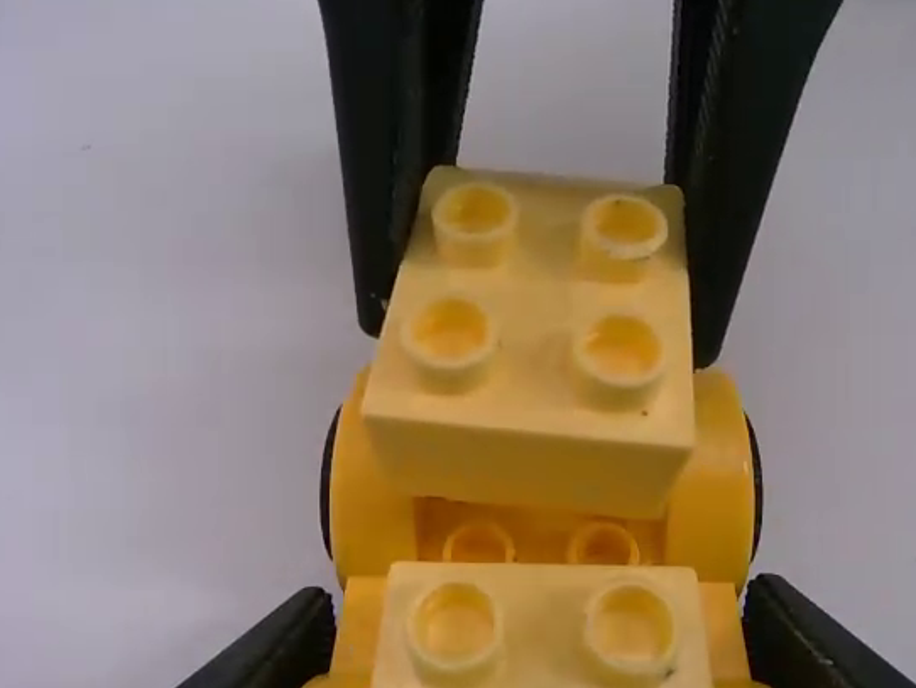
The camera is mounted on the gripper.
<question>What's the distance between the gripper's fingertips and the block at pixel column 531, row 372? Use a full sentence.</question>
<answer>Distance from the claw tips to the block at pixel column 531, row 372 is estimated at 4.4 cm.</answer>
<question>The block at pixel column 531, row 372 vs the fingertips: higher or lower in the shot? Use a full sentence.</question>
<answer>The block at pixel column 531, row 372 is higher in the shot.</answer>
